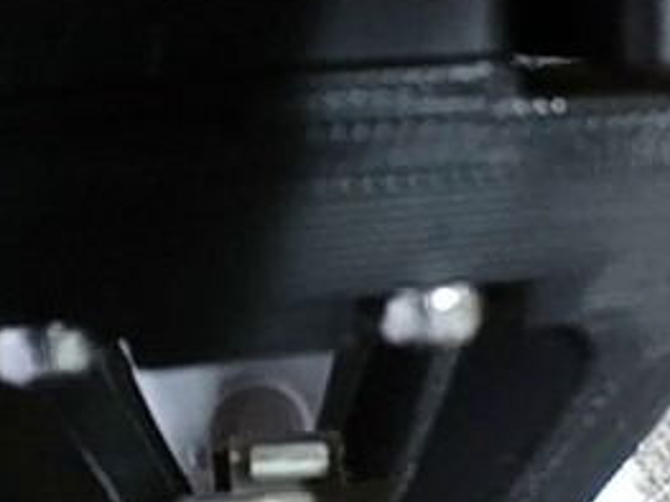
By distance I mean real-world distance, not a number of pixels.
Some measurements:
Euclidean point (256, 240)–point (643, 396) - 27 mm
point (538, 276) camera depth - 44 mm
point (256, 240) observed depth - 40 mm
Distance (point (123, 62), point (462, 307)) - 21 mm
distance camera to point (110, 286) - 41 mm
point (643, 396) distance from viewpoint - 51 mm
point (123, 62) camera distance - 37 mm
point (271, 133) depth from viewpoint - 38 mm
